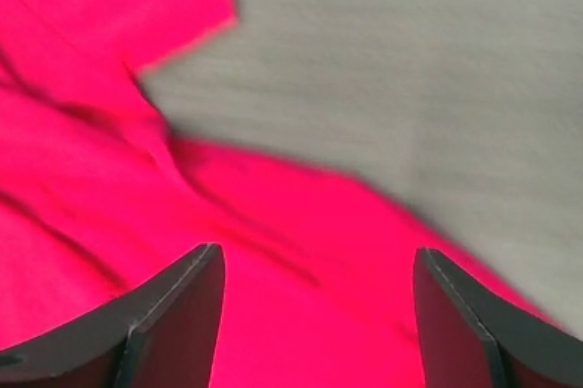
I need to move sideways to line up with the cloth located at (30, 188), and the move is two hundred fifteen millimetres left.
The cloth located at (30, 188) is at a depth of four hundred twenty-six millimetres.
